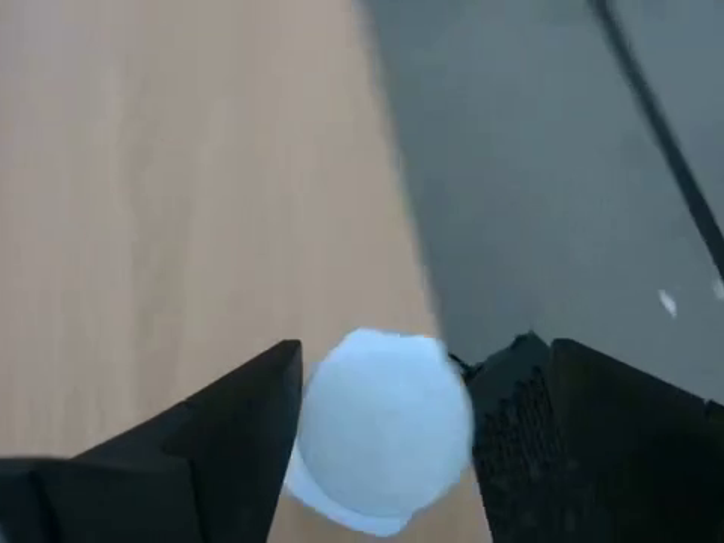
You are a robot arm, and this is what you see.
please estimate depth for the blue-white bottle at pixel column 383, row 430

0.107 m.

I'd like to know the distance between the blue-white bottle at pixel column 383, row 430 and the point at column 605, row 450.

0.045 m.

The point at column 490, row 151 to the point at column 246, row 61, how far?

1.291 m.

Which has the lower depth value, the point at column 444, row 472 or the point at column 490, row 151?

The point at column 444, row 472.

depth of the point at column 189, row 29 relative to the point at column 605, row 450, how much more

0.166 m.

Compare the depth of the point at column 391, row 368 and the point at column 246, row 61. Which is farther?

The point at column 246, row 61.

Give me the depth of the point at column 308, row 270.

0.208 m.

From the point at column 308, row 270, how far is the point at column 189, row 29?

0.143 m.

